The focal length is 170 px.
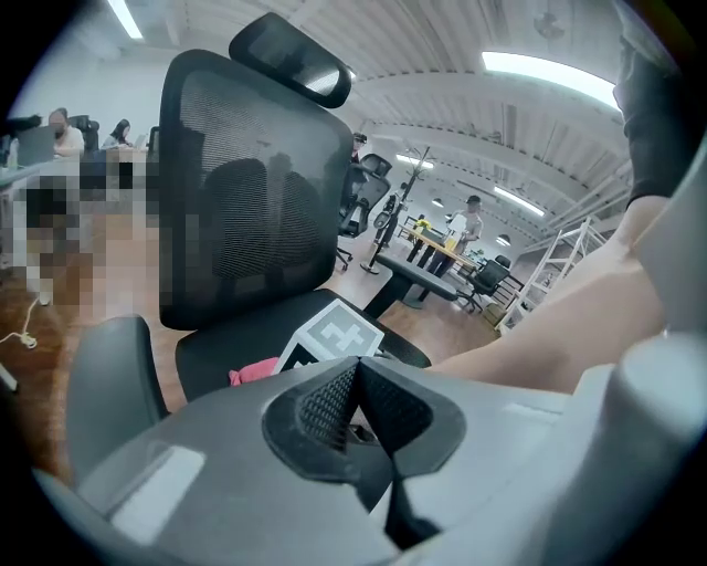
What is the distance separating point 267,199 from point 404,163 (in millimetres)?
4541

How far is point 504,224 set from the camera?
351.5 centimetres

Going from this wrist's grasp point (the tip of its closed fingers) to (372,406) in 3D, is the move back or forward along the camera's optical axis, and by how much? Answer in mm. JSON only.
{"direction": "back", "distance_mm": 21}

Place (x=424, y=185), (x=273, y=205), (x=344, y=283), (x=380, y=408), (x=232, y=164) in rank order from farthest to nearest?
(x=424, y=185) > (x=344, y=283) > (x=273, y=205) > (x=232, y=164) > (x=380, y=408)

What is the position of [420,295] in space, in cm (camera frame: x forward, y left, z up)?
(200.3, -81.8, -18.5)

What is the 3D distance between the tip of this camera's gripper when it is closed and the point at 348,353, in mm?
23

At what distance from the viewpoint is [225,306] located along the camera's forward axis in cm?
30.8

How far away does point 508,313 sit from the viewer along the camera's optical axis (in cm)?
223.5

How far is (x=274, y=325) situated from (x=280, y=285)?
102 millimetres

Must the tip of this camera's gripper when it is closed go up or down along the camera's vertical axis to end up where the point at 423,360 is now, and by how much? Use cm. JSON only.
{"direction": "down", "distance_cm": 17.0}

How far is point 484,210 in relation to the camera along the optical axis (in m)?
3.717

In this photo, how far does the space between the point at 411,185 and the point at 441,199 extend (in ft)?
11.256

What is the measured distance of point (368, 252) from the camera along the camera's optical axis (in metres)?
2.698

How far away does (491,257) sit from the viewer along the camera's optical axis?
3857 mm

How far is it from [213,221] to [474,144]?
3923 millimetres

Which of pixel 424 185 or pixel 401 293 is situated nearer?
pixel 401 293

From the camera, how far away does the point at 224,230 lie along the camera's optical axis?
0.810 ft

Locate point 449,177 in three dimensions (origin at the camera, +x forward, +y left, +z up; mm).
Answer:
(3910, -2658, 2925)

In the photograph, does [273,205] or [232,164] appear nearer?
[232,164]

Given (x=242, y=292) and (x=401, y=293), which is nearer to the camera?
(x=242, y=292)

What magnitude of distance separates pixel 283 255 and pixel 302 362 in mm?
304

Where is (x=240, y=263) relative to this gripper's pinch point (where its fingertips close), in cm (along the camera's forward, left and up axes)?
(18.5, 23.6, 8.8)

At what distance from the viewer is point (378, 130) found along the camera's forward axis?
3.277 m

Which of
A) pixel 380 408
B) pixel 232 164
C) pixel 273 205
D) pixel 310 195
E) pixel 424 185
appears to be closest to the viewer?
pixel 380 408

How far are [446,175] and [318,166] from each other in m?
5.202

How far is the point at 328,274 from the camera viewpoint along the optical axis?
21.30 inches

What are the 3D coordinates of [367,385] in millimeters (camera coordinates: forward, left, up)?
(95, -8, -65)
